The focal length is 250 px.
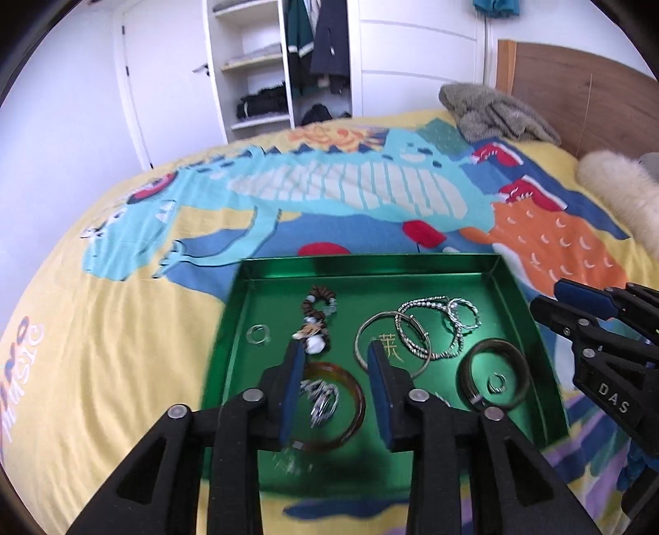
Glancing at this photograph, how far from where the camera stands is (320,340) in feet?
0.696

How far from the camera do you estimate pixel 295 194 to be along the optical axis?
40.7 centimetres

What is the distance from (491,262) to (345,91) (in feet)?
4.741

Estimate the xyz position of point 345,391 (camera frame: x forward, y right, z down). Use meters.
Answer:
(0.189, 0.009, 0.089)

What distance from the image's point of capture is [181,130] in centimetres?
151.2

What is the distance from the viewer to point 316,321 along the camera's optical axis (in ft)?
0.741

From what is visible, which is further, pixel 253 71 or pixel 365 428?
pixel 253 71

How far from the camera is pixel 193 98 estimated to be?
4.379ft

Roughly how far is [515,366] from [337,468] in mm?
184

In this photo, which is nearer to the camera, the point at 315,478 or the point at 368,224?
the point at 315,478

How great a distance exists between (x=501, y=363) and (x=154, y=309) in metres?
0.392

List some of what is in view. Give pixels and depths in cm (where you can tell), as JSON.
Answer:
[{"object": "grey towel", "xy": [490, 111], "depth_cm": 44.4}, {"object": "beaded silver bracelet", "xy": [413, 347]}, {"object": "thin silver bangle", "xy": [363, 329]}, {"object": "dark bangle", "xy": [511, 354]}, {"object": "small ring", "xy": [258, 334]}, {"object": "green tray", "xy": [371, 263], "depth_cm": 26.5}]

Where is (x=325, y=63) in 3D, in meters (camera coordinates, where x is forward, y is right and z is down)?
(0.912, -0.048, -1.068)

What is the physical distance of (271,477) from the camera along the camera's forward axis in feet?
0.478

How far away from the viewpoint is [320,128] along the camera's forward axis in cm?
76.8

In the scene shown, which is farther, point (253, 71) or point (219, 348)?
point (253, 71)

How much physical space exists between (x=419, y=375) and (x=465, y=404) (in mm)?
50

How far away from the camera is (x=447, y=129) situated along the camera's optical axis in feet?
2.007
